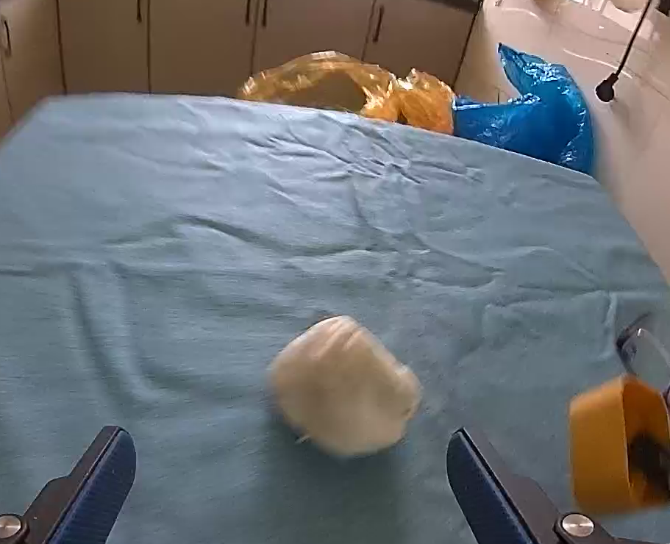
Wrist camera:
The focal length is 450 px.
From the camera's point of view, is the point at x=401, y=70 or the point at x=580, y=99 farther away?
point at x=401, y=70
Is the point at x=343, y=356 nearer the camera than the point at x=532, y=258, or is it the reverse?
point at x=343, y=356
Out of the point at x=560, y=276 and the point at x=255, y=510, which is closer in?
point at x=255, y=510
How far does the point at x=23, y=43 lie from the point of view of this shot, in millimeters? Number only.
1046
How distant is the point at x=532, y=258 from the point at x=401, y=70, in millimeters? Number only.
1275
